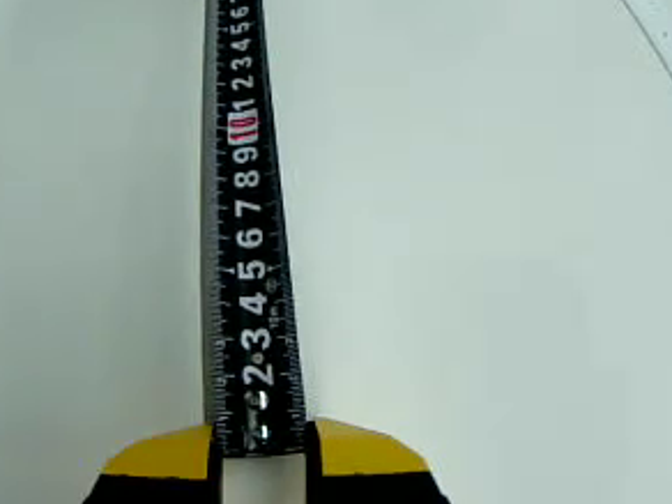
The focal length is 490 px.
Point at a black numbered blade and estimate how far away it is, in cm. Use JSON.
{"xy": [254, 378], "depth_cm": 11.8}
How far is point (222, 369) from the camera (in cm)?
12.0
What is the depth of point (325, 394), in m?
0.133
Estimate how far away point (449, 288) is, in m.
0.151
